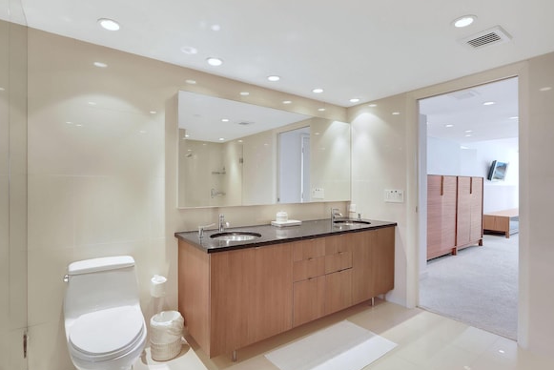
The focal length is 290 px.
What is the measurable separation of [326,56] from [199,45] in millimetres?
961

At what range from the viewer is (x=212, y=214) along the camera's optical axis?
266 centimetres

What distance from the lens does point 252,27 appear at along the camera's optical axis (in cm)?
188

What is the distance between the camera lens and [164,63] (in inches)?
95.2

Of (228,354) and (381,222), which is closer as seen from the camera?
(228,354)

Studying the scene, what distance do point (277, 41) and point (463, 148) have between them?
6.51 meters

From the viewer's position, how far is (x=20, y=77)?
1803mm

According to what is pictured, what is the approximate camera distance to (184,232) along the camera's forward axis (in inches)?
98.7

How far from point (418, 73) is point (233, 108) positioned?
1721mm

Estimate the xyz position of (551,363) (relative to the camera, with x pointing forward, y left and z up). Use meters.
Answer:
(2.05, -2.02, -1.32)

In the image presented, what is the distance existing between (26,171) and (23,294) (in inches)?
30.3

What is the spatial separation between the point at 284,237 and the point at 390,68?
67.1 inches

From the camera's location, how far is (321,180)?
342 cm

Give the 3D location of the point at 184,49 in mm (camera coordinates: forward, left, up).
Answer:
(2183, 680, 1004)

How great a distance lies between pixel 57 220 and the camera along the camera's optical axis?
2.02 metres

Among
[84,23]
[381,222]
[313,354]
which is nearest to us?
[84,23]

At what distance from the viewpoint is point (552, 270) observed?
211 centimetres

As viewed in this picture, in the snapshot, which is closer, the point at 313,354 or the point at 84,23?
the point at 84,23

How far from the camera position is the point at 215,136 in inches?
105

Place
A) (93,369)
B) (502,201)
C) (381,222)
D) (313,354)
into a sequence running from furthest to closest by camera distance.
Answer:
(502,201)
(381,222)
(313,354)
(93,369)

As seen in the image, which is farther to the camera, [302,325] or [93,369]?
[302,325]

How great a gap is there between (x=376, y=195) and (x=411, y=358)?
1.72 metres

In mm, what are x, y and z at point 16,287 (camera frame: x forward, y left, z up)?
(1716, 1494, -591)
